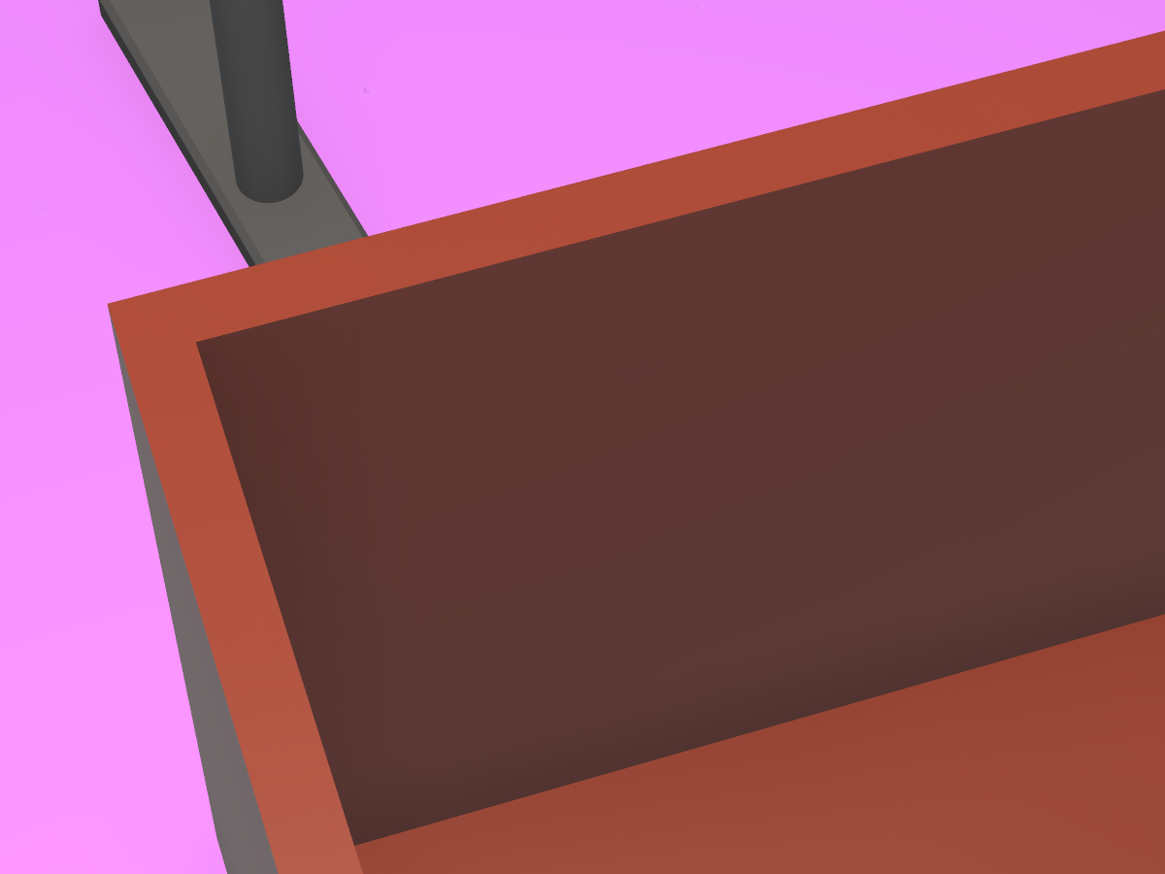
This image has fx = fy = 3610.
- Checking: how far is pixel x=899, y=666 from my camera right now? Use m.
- 0.87 m
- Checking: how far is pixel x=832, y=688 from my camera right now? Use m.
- 0.87 m
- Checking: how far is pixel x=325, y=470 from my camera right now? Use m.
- 0.72 m
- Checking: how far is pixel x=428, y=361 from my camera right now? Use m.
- 0.70 m
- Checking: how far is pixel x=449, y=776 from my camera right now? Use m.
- 0.84 m
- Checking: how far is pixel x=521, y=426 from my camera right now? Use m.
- 0.73 m
